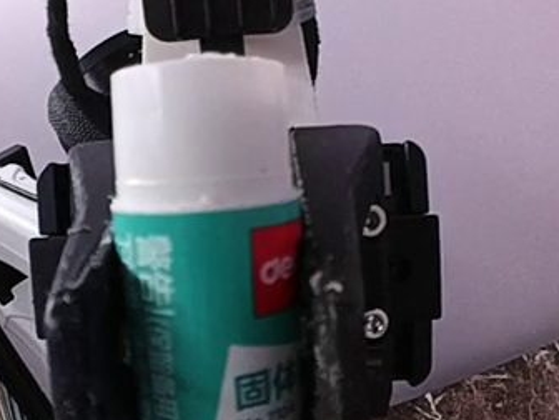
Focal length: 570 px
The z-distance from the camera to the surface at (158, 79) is 61 mm.
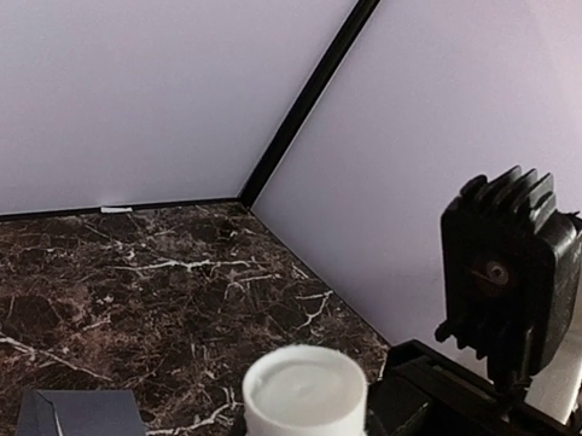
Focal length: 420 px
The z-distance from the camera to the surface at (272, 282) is 751 mm.
